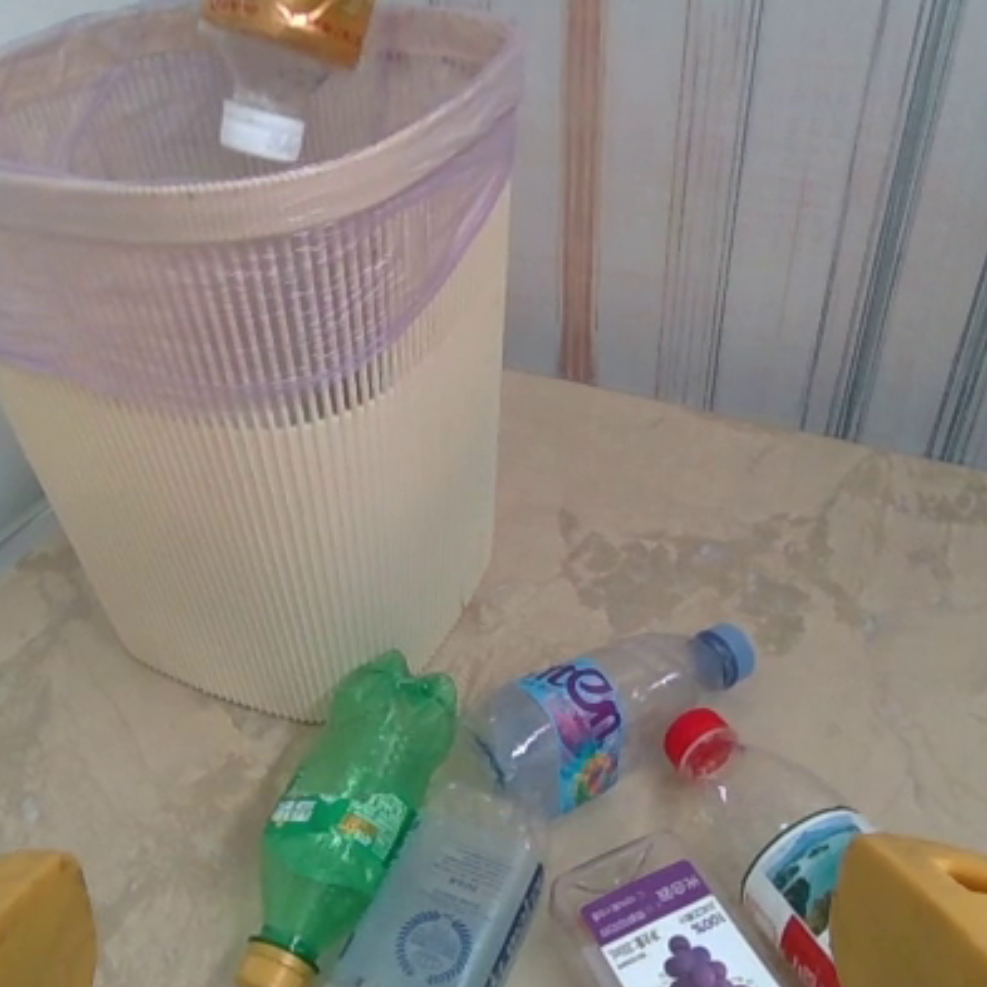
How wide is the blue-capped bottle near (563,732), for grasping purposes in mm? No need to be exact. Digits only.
59
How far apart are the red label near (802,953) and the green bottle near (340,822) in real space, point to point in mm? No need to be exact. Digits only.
190
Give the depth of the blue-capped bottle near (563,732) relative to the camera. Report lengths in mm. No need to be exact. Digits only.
436
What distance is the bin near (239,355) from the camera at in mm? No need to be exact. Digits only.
364
